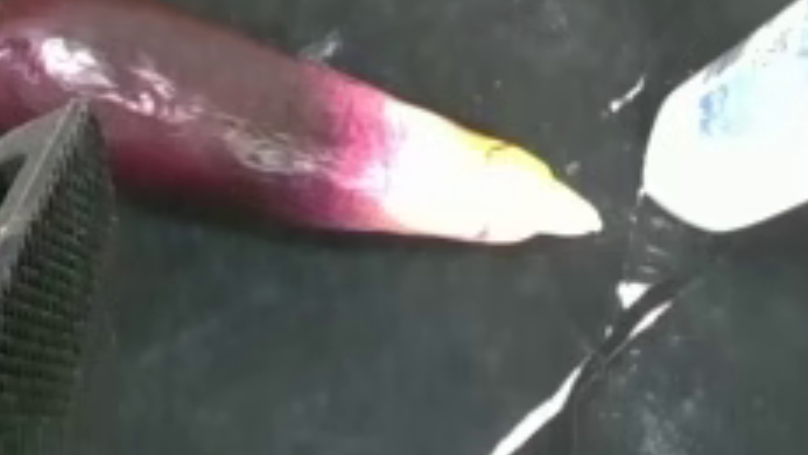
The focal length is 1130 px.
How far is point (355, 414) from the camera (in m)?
0.292
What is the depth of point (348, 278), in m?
0.302
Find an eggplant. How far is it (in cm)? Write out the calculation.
Position in the image: (225, 120)
Opposite edges: (253, 210), (308, 59)
Span in pixels = √((308 − 253)² + (210 − 59)²) = 161 px
True span ≈ 4.0 cm
Depth = focal length × true span ÷ span in pixels = 1130 × 4.0 ÷ 161 = 28.1 cm
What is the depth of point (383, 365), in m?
0.297
